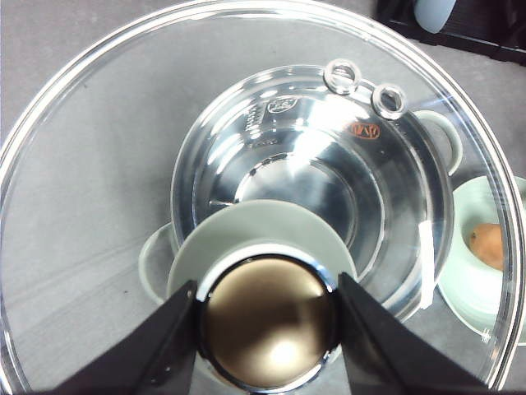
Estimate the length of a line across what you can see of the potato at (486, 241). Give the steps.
Physical span ≈ 4.8 cm
Edges: (486, 223), (486, 263)
Span in pixels = 263 - 223 = 40 px
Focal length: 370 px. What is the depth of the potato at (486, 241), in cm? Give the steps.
Depth = focal length × physical span / span in pixels = 370 × 4.8 / 40 = 44.4 cm
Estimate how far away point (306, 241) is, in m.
0.124
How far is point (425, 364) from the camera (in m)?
0.075
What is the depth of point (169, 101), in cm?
45.9
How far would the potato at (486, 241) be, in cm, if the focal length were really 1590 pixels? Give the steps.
Depth = focal length × physical span / span in pixels = 1590 × 4.8 / 40 = 190.8 cm
